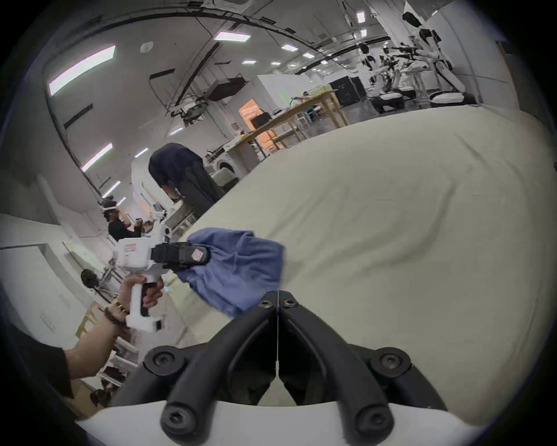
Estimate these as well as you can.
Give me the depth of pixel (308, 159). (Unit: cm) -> Approximately 67.2 cm.
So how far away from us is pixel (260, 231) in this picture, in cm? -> Roughly 40.0 cm.
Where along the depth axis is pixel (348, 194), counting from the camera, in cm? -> 31.9 cm, roughly.
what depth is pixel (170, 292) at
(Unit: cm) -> Maybe 41.5 cm.
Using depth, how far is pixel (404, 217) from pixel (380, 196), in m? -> About 0.074 m, straight-line.
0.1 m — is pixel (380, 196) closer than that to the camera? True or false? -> False
